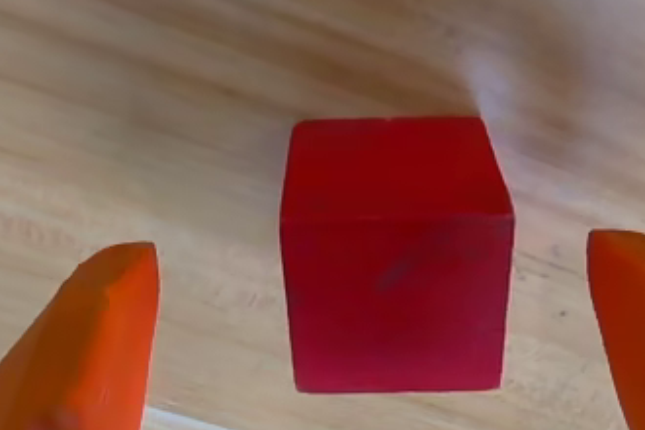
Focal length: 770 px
What's the z-distance of the red cube from the camera (m)? Round it. Answer: 0.13 m or so.
Planning a pinch grasp on the red cube: how wide is it (m)? Round it. Answer: My estimate is 0.04 m.
How long is the red cube in reality (m)? Round it. Answer: Roughly 0.06 m at its longest.
